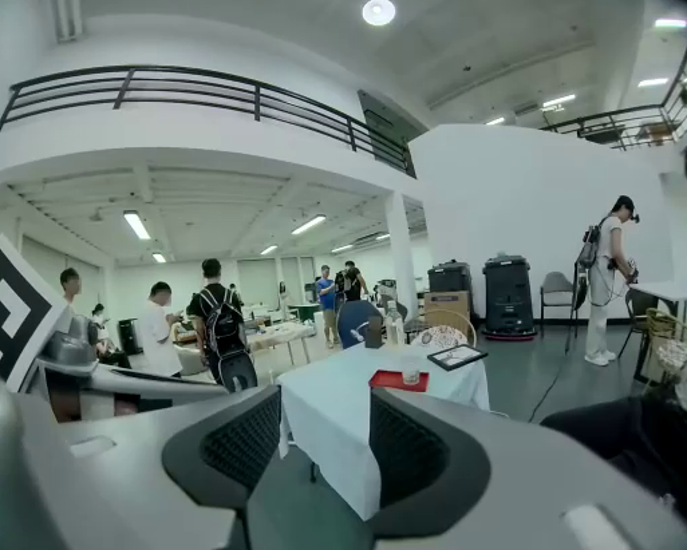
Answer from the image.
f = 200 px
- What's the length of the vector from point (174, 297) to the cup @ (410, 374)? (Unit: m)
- Just about 6.51 meters.
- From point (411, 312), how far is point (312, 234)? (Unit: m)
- I get 3.77 meters.
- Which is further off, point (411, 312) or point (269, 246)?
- It would be point (269, 246).
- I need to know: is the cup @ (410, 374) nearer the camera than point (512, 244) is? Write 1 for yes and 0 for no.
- 1
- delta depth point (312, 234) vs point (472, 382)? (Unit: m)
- Around 5.10 meters, I think.
